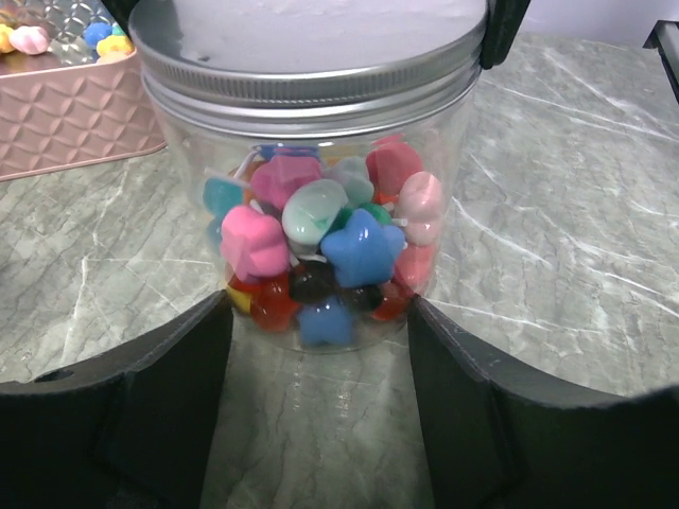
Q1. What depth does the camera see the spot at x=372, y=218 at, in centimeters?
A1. 9.9 cm

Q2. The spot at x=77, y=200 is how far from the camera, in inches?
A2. 7.9 in

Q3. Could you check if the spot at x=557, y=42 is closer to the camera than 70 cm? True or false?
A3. true

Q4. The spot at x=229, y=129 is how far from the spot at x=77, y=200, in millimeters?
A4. 163 mm

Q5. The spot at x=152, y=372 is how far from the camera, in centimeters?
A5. 8.4 cm

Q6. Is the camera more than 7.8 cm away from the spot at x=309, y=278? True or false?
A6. true

